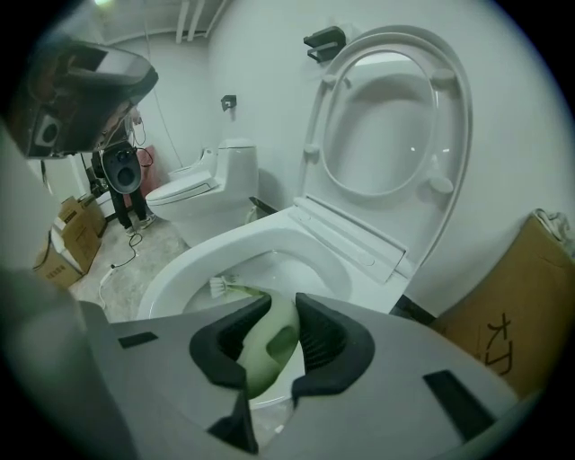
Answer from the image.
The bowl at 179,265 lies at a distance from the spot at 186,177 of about 85.2cm.
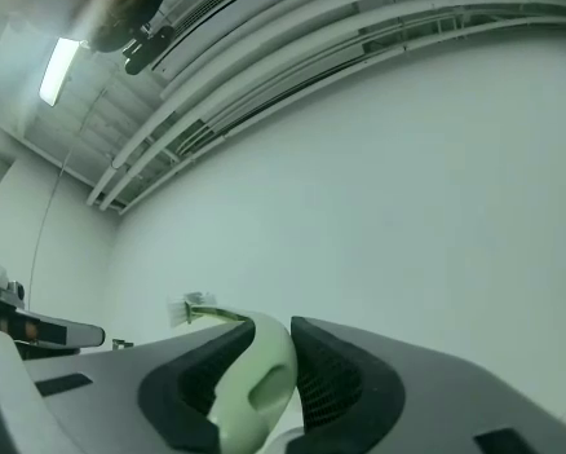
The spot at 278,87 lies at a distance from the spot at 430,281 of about 136.0cm.
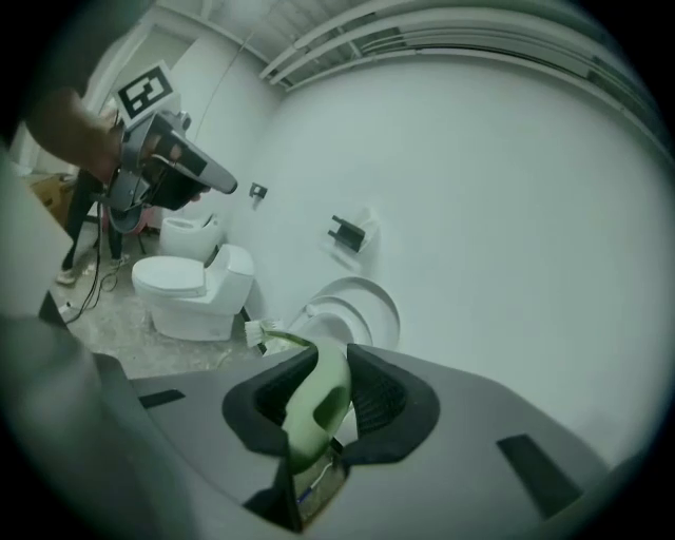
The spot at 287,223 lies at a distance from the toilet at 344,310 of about 85.8cm.
